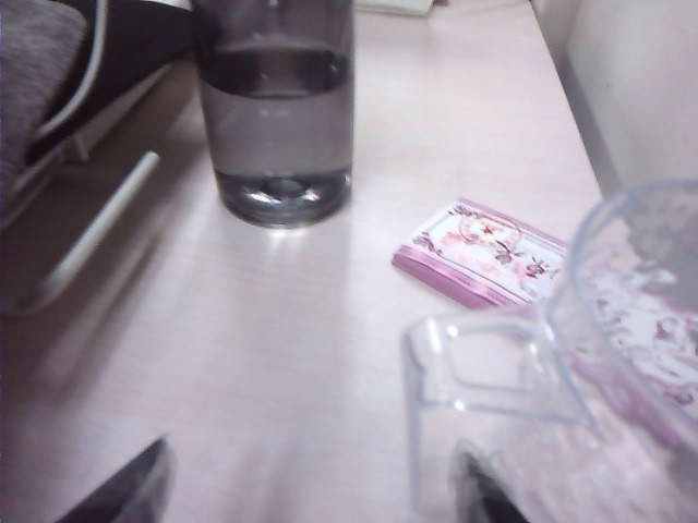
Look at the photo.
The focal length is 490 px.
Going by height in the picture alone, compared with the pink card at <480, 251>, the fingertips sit lower.
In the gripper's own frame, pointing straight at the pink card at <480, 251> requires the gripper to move down.
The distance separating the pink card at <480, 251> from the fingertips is 5.9 inches.
